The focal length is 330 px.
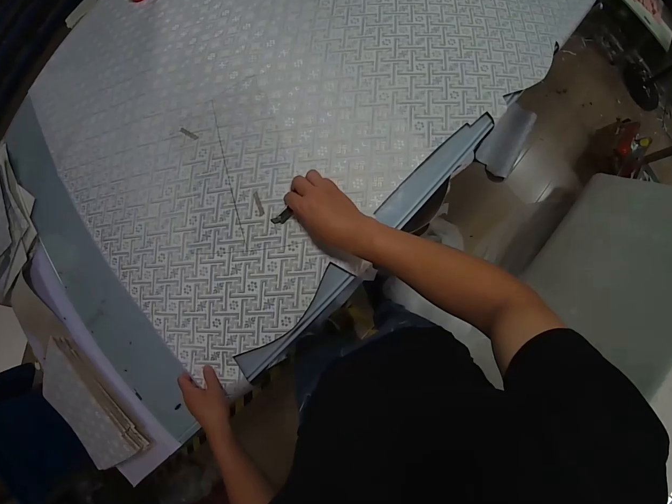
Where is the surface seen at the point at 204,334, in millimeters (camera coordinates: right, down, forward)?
(-250, 160, 581)

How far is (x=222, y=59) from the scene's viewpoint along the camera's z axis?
579 mm

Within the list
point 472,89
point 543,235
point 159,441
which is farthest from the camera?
point 543,235

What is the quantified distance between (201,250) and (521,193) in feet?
4.653

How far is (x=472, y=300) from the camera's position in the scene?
0.391m

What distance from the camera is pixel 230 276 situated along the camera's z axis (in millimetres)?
574

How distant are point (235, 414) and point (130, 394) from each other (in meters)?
1.071

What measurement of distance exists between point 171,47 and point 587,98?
200.0cm

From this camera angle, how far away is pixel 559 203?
131.8cm

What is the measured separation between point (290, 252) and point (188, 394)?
325mm

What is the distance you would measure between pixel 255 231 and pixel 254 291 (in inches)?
4.16

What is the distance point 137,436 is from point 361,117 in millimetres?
846

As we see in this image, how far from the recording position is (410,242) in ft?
1.433

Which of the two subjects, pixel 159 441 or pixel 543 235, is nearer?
pixel 159 441

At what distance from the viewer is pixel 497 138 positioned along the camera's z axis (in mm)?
1398

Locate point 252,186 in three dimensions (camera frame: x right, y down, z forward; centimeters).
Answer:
(-15.0, -11.6, 57.2)

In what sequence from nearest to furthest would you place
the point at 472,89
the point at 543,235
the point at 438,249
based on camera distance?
the point at 438,249 → the point at 472,89 → the point at 543,235

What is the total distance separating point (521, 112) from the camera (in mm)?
1369

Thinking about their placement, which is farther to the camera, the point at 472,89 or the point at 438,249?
the point at 472,89

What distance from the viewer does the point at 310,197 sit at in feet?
1.606

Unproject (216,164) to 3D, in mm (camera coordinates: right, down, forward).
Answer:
(-227, -163, 578)

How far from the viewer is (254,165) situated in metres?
0.571

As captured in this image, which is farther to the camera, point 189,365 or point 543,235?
point 543,235
